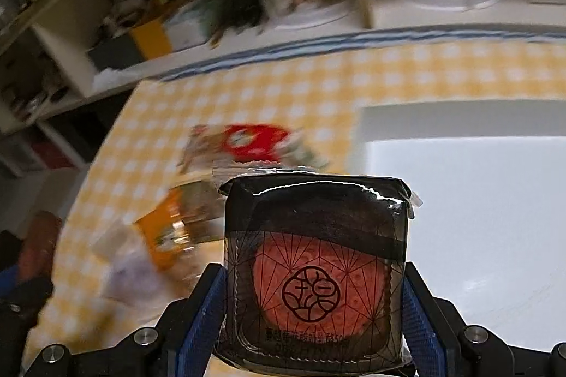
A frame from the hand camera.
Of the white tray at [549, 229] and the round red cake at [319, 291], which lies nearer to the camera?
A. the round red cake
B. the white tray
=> A.
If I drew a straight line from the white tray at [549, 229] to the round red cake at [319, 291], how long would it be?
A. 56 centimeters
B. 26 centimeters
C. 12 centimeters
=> B.
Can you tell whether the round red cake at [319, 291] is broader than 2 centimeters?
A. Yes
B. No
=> A.
